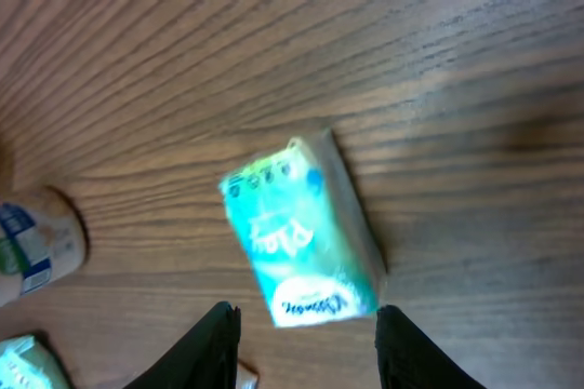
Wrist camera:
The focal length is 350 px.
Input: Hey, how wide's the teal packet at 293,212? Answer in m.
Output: 0.048 m
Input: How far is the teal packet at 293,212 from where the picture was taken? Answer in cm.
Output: 12.6 cm
